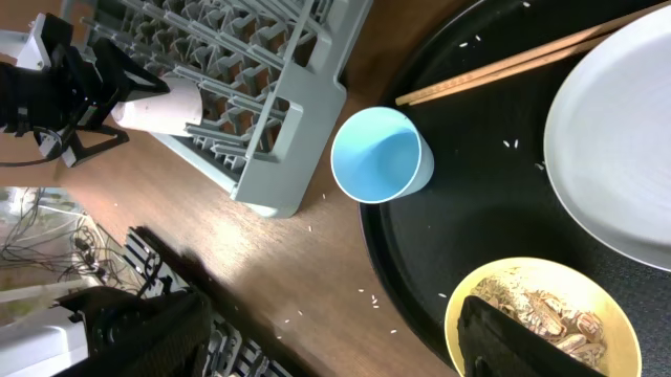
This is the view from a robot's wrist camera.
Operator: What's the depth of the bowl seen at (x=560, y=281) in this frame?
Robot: about 24.9 centimeters
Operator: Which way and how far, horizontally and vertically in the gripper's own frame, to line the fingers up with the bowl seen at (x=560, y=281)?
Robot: 16.8 centimeters right, 9.5 centimeters down
